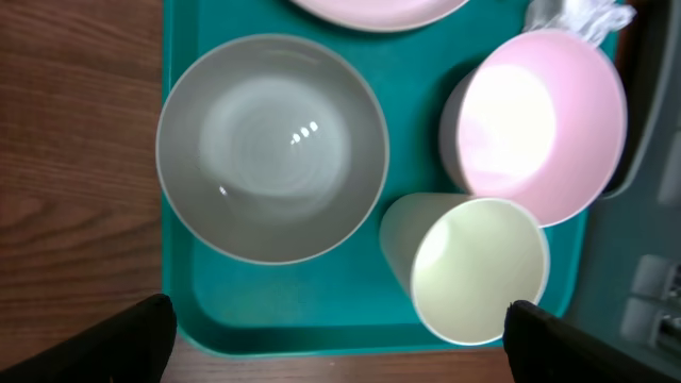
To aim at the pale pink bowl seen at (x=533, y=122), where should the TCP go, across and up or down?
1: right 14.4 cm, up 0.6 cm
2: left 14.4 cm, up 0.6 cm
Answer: 1: right 14.4 cm, up 0.6 cm
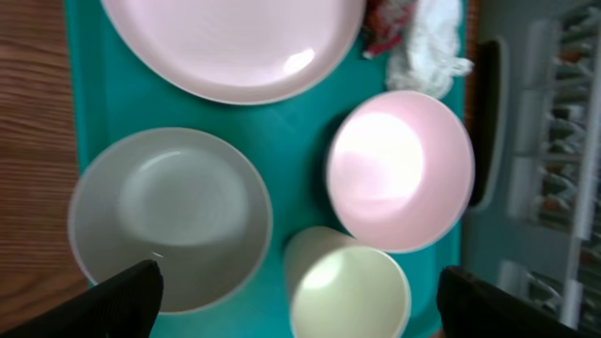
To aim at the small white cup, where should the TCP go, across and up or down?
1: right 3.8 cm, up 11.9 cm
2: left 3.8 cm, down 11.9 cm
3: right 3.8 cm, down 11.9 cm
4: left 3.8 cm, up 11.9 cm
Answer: 3: right 3.8 cm, down 11.9 cm
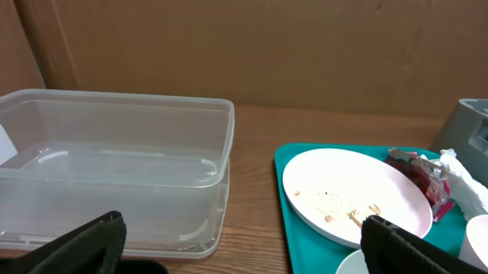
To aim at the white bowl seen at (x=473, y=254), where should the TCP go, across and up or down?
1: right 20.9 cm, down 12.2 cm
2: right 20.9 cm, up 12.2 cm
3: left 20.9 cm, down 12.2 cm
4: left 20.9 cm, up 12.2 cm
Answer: 1: right 20.9 cm, down 12.2 cm
